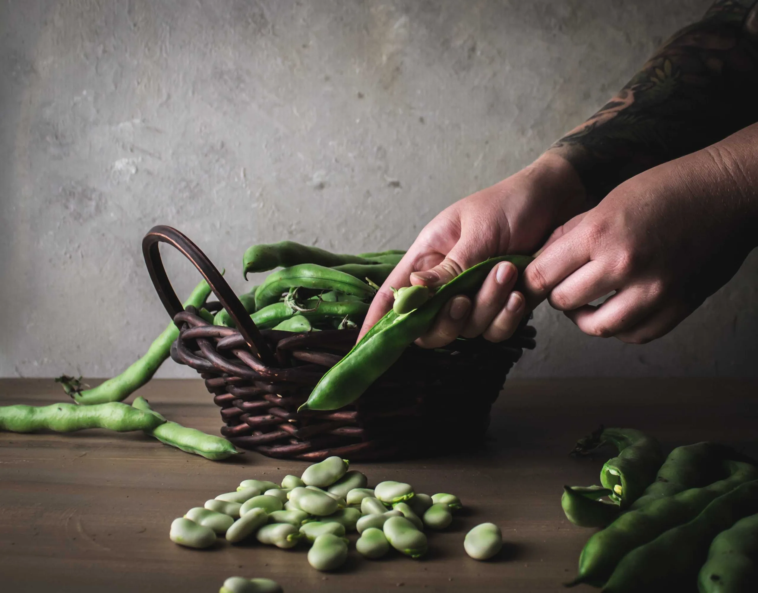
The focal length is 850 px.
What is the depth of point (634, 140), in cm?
73.1
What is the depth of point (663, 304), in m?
0.574
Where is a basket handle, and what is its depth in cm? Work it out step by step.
Position in the image: (209, 277)
Opposite edges: (145, 235), (276, 364)
Span in the image = √((276 − 145)² + (364 − 235)²) = 184 px
Actual span ≈ 12.3 cm
Distance from the camera = focal length × actual span / span in the image = 850 × 12.3 / 184 = 56.8 cm
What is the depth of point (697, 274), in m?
0.565
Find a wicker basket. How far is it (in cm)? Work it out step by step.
Position in the image: (297, 365)
Opposite edges: (176, 341), (488, 420)
Span in the image = √((488 − 176)² + (420 − 341)²) = 322 px
Actual span ≈ 22.5 cm
Distance from the camera = focal length × actual span / span in the image = 850 × 22.5 / 322 = 59.4 cm
